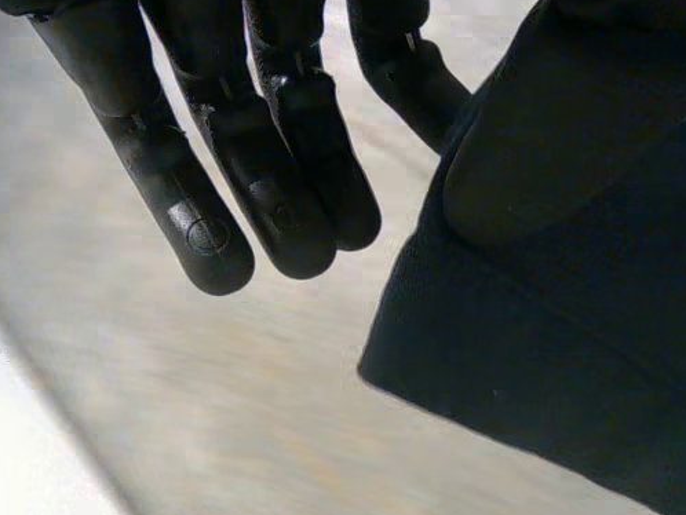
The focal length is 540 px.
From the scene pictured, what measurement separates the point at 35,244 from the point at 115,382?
11.18 inches

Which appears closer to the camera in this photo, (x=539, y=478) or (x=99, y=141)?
(x=539, y=478)

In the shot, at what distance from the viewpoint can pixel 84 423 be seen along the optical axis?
73.5cm

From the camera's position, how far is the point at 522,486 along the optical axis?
517mm

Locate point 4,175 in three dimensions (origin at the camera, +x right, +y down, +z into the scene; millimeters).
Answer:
(-565, -136, 927)

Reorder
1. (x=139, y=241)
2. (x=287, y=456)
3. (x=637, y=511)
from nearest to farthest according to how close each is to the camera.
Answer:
1. (x=637, y=511)
2. (x=287, y=456)
3. (x=139, y=241)

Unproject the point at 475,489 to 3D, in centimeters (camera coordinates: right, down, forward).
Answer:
(13.5, 23.6, 53.3)

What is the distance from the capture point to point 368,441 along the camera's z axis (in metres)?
0.586

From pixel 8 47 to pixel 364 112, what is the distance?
28.72 inches

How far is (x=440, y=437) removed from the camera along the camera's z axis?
559 mm

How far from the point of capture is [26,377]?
782 mm

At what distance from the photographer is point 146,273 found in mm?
763

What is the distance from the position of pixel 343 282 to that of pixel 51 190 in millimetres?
534

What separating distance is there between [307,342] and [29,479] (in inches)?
16.19

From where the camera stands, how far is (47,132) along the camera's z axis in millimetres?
916

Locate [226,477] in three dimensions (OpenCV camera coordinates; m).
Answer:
(-0.139, 0.263, 0.639)

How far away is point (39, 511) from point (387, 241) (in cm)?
55.1

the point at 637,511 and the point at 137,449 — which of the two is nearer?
the point at 637,511

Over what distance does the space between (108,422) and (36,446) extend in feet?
0.328

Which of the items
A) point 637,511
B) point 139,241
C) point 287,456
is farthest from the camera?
point 139,241

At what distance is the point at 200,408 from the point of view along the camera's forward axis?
2.215 ft

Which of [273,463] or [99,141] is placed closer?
[273,463]

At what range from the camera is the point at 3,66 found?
1.006 meters
